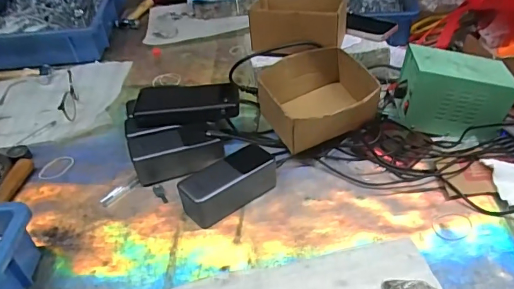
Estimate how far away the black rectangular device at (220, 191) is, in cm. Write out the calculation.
Edges: (183, 210), (273, 156)
Physical span: about 14.2 cm
Apparent span = sqrt((273 - 183)^2 + (210 - 156)^2) = 105 px
Focal length: about 420 px
Distance from the camera = focal length * physical span / apparent span = 420 * 14.2 / 105 = 56.8 cm
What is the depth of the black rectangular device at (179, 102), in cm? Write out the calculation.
Edges: (132, 108), (238, 100)
Physical span: about 16.5 cm
Apparent span = sqrt((238 - 132)^2 + (108 - 100)^2) = 106 px
Distance from the camera = focal length * physical span / apparent span = 420 * 16.5 / 106 = 65.4 cm
